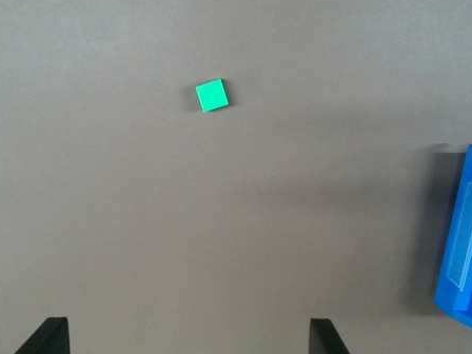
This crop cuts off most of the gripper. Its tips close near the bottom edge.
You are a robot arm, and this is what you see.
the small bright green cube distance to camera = 21.0 in
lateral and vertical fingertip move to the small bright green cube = Right: 0.2 in, up: 6.1 in
